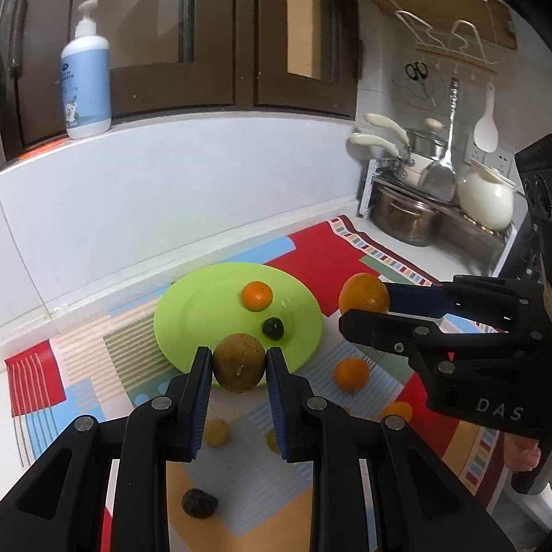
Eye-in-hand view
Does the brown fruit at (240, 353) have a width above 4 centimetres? nope
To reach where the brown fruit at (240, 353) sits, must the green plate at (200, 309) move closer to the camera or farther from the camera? closer
